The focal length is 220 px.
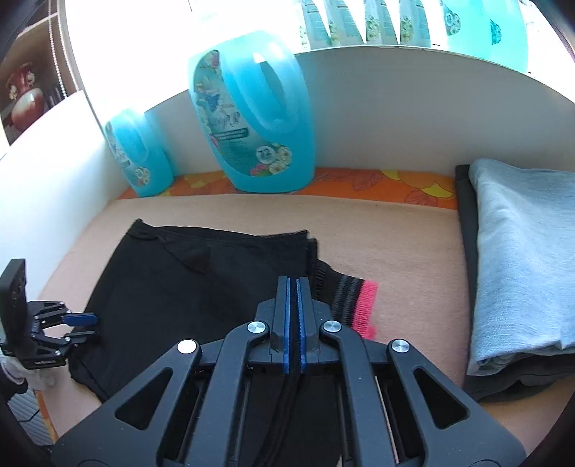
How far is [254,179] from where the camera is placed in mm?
308

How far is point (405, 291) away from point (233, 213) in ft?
0.76

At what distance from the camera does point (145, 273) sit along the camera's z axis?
8.55 inches

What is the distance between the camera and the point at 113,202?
20.51 inches

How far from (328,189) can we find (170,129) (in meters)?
0.34

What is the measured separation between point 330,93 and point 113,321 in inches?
14.98

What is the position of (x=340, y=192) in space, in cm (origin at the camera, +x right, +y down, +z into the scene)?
(6.8, -4.7, 28.4)

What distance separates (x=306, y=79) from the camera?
9.54 inches

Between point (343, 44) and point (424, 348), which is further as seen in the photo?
point (343, 44)

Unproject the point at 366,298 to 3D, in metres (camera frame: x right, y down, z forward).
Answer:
(0.052, 0.047, 0.135)

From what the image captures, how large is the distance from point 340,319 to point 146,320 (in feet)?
0.58

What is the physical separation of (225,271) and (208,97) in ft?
0.69

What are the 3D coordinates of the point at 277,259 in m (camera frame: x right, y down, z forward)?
(-0.009, 0.026, 0.180)

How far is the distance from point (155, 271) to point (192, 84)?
0.24m

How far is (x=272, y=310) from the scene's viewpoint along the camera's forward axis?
3.62 inches

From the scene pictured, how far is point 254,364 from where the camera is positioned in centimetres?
6.3

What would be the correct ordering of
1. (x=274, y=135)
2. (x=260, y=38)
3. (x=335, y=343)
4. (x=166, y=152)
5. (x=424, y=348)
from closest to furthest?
1. (x=335, y=343)
2. (x=424, y=348)
3. (x=260, y=38)
4. (x=274, y=135)
5. (x=166, y=152)

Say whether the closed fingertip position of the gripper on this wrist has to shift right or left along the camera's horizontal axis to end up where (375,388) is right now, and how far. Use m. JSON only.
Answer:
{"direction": "right", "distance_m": 0.023}

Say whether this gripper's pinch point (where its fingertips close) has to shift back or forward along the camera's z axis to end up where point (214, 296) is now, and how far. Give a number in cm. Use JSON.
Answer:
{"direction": "forward", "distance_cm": 4.1}

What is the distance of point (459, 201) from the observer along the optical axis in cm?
21.1

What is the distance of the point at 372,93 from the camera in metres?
0.23

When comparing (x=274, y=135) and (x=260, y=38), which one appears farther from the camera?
(x=274, y=135)

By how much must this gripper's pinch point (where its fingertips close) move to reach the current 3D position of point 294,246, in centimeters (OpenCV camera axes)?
(0.4, -2.2, 5.1)

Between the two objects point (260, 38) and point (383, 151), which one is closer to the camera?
point (260, 38)

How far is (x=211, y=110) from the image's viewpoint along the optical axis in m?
0.24

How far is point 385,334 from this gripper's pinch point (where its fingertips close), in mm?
87

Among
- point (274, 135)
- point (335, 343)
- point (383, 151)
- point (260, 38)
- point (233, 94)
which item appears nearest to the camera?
point (335, 343)
